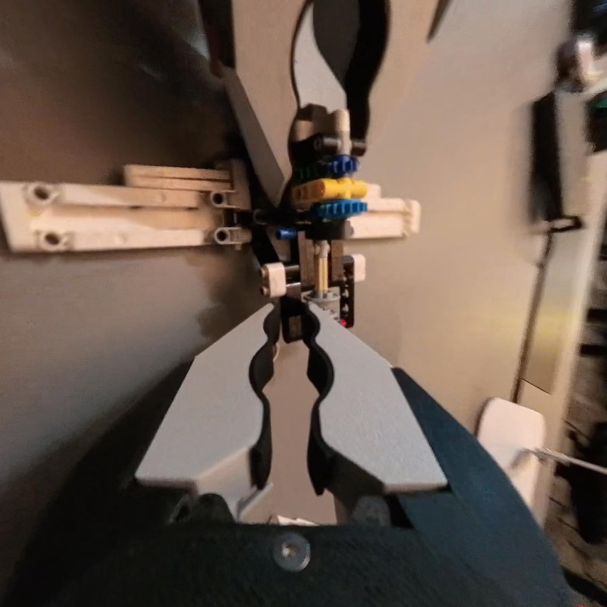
What's the depth to the spot at (546, 142)? Around 36.6 centimeters.
Please tell me the depth of the spot at (116, 132) as seen from the camera. The spot at (116, 132) sits about 14.0 centimeters away.
depth of the spot at (379, 471) Approximately 6.3 centimeters.
Along the camera's optical axis, how much farther is the spot at (512, 144) than the spot at (372, 25)? Roughly 22.8 centimeters.
What's nearer the camera in this picture, the spot at (93, 127) or the spot at (137, 459)? That would be the spot at (137, 459).
